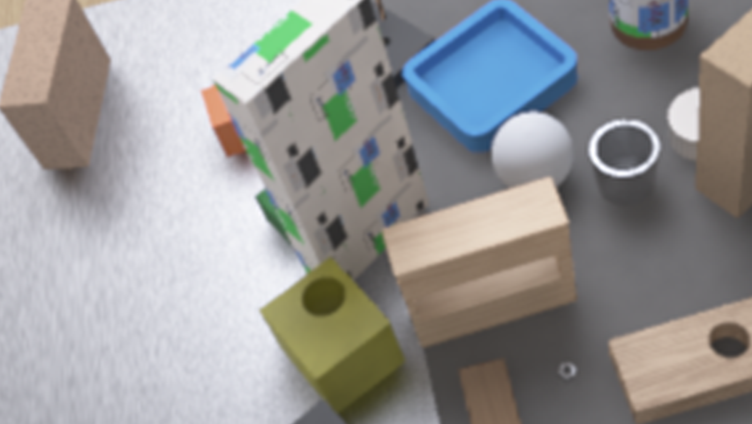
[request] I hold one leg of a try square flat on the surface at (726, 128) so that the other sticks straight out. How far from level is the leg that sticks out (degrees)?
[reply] 0°
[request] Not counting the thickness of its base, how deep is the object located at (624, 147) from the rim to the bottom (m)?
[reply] 0.03 m
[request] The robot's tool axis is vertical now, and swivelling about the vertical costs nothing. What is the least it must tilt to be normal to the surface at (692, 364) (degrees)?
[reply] 0°
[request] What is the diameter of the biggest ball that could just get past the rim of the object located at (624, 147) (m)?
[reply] 0.04 m
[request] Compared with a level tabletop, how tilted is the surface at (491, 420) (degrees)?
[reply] 0°
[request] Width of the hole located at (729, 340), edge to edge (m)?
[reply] 0.03 m
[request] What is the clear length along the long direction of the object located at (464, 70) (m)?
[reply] 0.09 m
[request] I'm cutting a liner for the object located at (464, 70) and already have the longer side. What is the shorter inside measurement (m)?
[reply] 0.08 m
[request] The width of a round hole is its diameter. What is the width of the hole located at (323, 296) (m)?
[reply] 0.03 m
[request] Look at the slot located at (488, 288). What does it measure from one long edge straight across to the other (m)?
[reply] 0.03 m
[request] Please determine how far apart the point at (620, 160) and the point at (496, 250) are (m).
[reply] 0.17 m
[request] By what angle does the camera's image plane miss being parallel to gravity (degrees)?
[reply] 54°
